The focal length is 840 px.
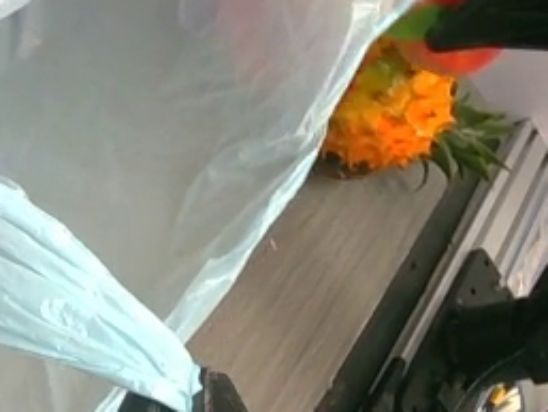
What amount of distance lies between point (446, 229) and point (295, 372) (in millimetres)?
243

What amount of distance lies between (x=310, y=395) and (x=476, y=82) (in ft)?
1.526

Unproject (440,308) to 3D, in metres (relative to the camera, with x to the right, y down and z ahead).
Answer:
(0.132, 0.083, 0.679)

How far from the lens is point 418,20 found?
48.8 centimetres

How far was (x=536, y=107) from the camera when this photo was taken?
88.9 centimetres

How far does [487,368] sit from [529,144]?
322mm

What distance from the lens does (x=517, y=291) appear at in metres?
0.776

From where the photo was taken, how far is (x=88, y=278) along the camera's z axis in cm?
9.4

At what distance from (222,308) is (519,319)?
0.765 feet

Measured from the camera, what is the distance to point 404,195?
0.695 m

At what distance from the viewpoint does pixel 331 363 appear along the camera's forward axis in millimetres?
574

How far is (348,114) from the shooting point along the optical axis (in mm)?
560

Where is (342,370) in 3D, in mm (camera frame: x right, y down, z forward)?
(47, 115, 583)

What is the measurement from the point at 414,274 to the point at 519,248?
6.80 inches

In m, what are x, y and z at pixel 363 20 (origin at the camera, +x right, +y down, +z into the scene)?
(0.017, -0.035, 0.163)

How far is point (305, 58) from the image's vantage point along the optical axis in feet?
0.550

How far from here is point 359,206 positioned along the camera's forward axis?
25.46 inches
